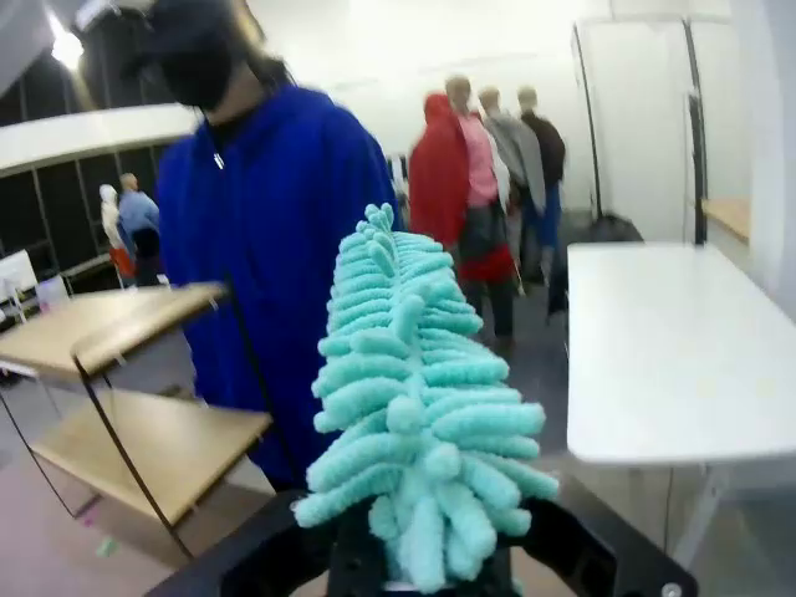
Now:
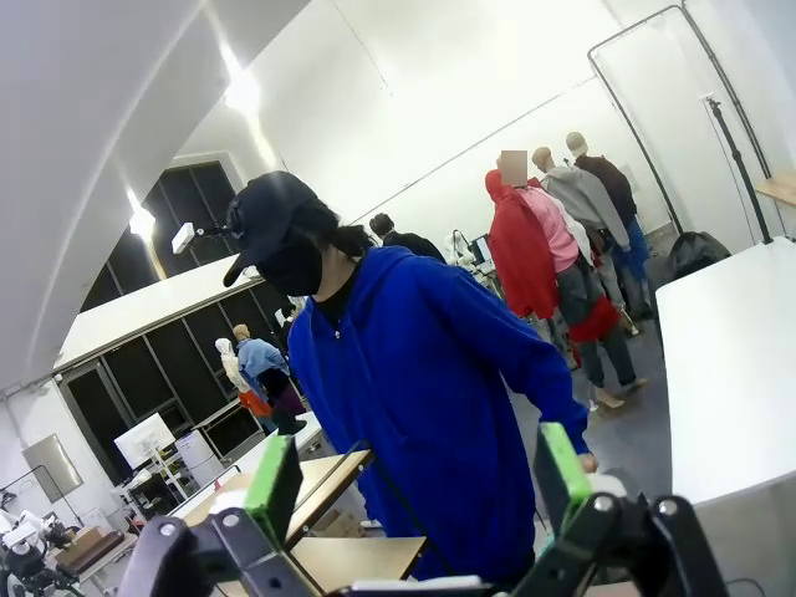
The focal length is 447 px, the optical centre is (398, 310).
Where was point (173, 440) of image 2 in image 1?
[35, 284]
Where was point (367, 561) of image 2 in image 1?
[195, 433]
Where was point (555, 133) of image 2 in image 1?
[509, 84]
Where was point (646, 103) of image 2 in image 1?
[610, 88]
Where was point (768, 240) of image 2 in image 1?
[698, 242]
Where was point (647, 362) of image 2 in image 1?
[526, 323]
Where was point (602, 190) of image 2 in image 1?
[536, 149]
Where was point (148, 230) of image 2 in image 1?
[72, 62]
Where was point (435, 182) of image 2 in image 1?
[371, 89]
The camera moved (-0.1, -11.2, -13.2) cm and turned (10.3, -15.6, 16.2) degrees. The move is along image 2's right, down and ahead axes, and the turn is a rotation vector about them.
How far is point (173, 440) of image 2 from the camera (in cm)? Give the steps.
In image 1: (35, 284)
Lens distortion: too large to triangulate
Depth ~ 492.0 cm
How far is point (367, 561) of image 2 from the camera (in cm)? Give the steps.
In image 1: (195, 433)
Lens distortion: too large to triangulate
Depth ~ 64.9 cm
